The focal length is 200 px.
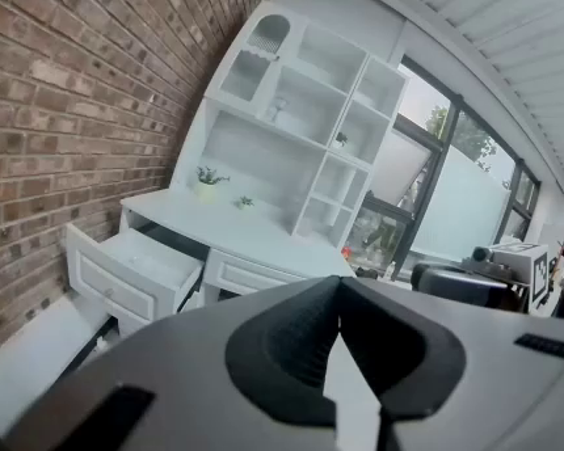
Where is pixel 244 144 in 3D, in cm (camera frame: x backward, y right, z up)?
(-119.1, -24.9, 49.1)

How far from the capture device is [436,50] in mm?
993

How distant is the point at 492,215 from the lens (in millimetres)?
1808

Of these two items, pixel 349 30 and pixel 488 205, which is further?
pixel 488 205

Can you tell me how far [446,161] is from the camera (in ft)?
5.178

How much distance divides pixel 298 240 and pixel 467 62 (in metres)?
2.237

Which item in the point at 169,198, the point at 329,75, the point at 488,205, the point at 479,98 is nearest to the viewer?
the point at 169,198

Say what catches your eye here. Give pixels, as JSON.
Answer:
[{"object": "open drawer", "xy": [138, 272]}]

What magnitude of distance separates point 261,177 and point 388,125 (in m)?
0.844

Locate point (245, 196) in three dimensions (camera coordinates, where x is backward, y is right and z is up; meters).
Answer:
(-1.282, -0.232, 0.183)

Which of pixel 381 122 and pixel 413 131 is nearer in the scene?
pixel 381 122

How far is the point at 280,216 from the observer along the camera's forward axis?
1286mm

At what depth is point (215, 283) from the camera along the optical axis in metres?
0.767

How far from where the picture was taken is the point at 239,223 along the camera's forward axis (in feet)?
3.266

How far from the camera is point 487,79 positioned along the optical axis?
910 millimetres

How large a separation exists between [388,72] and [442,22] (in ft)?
3.634

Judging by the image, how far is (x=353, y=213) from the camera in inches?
41.58

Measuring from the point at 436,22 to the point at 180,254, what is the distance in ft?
8.031
